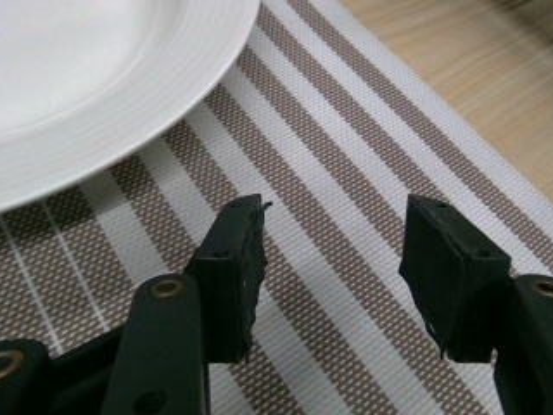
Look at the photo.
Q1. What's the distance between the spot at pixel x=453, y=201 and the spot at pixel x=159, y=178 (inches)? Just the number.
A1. 4.4

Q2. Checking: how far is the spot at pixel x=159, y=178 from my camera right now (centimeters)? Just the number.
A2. 13.8

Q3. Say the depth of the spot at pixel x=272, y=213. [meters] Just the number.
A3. 0.135

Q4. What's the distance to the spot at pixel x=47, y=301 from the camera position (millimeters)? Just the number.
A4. 116

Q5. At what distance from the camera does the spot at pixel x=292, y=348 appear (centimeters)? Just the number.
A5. 11.4

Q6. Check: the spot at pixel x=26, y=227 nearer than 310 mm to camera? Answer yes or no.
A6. Yes.

